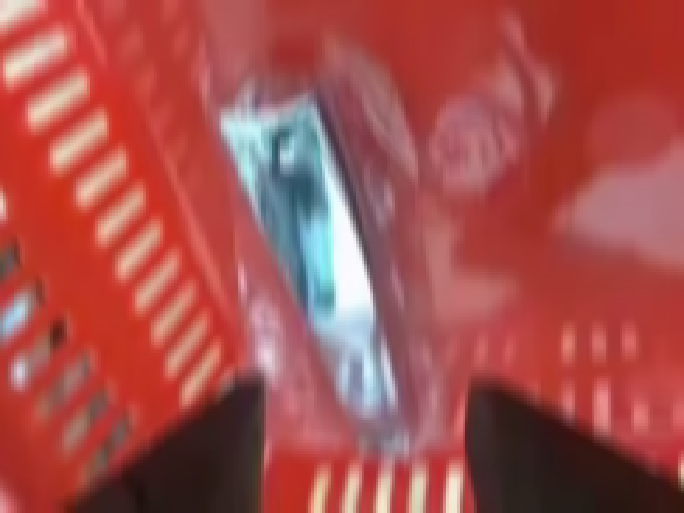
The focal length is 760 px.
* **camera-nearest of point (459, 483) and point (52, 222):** Point (52, 222).
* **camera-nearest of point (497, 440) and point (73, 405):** Point (497, 440).
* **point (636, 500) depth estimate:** 7.0 cm.
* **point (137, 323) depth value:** 13.9 cm.
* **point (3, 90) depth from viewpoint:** 10.9 cm.
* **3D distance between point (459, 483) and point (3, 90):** 12.0 cm.
